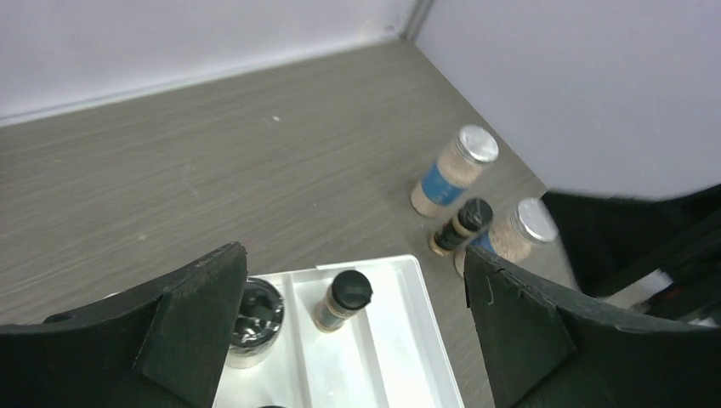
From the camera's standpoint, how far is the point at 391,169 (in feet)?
1.970

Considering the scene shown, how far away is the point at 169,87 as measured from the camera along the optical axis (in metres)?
0.548

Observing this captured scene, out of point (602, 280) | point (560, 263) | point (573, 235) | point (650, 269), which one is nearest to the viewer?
point (650, 269)

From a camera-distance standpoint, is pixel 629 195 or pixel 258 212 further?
pixel 629 195

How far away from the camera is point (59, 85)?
473 mm

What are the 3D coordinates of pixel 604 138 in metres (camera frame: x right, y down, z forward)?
(0.411, -0.115, 0.612)

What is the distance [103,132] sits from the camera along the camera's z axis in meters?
0.480

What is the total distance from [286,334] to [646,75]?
62.2cm

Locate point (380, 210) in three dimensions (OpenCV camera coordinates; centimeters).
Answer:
(3.0, 0.6, 55.2)

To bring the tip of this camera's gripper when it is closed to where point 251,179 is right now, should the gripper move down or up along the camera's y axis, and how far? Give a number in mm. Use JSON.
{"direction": "up", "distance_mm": 55}

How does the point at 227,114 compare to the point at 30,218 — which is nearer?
the point at 30,218

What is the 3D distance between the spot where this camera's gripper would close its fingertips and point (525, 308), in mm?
72

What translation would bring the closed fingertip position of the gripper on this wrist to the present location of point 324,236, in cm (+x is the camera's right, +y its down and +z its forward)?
(-4.7, 2.4, 35.2)

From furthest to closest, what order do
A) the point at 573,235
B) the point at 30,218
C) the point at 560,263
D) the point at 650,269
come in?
the point at 560,263
the point at 30,218
the point at 573,235
the point at 650,269

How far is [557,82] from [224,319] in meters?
0.693

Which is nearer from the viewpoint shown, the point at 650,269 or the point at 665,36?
the point at 650,269

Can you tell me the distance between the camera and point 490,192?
2.109 feet

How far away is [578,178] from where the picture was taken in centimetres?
67.0

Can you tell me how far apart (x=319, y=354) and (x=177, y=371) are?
352 millimetres

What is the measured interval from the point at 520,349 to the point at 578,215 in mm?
169

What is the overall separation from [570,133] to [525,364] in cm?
67.2

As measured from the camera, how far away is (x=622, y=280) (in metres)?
0.193

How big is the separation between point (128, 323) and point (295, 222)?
1.403ft

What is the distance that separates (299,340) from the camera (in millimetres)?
407

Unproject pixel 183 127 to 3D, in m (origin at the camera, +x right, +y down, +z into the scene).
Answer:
(-0.253, -0.113, 0.521)

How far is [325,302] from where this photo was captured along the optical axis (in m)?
0.389

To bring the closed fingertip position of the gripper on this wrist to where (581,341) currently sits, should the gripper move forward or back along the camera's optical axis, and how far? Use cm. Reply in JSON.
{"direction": "back", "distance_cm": 7.9}
